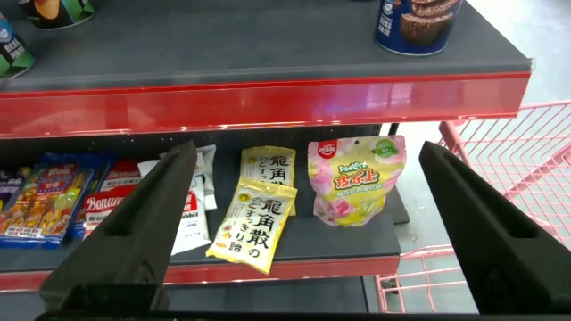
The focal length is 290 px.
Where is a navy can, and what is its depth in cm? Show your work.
Position in the image: (415, 25)
Edges: (376, 27), (451, 27)
Size in the image = 451 - 376 = 75 px
Physical size ~ 6.0 cm
Depth = focal length * physical size / size in the image = 290 * 6.0 / 75 = 23.2 cm
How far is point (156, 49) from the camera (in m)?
0.27
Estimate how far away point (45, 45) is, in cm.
28.8
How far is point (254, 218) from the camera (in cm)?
60.0
